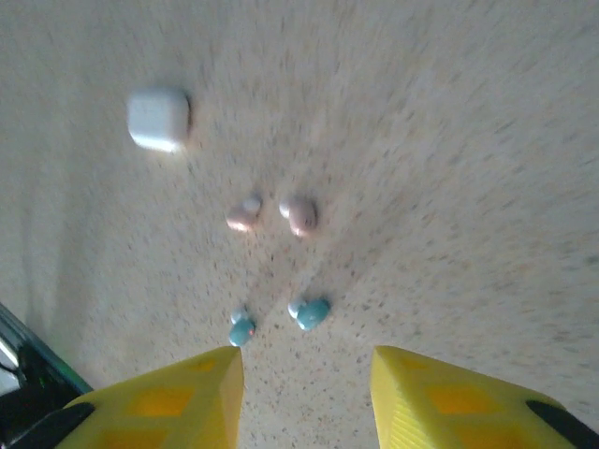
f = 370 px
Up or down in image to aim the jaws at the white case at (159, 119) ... Up
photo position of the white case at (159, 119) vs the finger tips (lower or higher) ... Higher
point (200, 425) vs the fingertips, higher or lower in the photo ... Lower
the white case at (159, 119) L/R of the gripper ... Left
